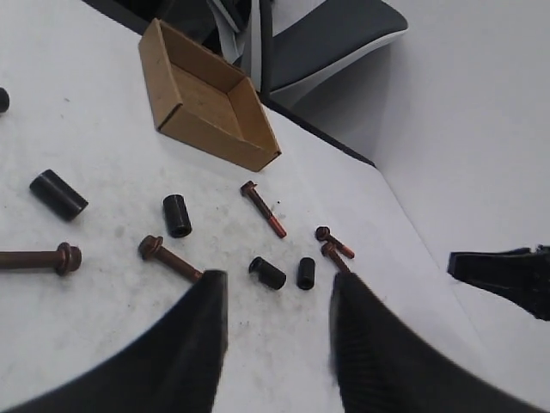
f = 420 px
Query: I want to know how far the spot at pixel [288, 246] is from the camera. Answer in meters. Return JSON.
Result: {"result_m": 0.475}
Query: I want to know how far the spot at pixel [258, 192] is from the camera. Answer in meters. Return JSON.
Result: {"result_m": 0.503}
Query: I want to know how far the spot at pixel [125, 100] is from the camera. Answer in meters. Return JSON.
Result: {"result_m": 0.423}
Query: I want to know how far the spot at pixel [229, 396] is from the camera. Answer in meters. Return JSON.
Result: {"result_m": 0.294}
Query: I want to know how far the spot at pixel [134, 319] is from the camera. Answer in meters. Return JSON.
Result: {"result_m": 0.277}
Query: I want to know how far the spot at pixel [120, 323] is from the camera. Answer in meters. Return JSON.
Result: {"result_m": 0.268}
